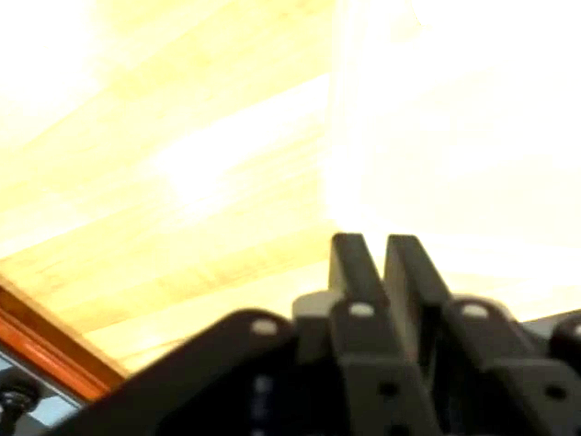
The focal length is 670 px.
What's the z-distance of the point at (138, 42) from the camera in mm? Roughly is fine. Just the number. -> 270
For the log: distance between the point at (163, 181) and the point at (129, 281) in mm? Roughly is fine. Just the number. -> 84
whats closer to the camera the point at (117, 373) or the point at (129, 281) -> point at (129, 281)
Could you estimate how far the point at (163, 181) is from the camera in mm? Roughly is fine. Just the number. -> 325
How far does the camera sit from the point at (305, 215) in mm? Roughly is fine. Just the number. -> 339
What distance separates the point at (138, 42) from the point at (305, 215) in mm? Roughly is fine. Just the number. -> 120
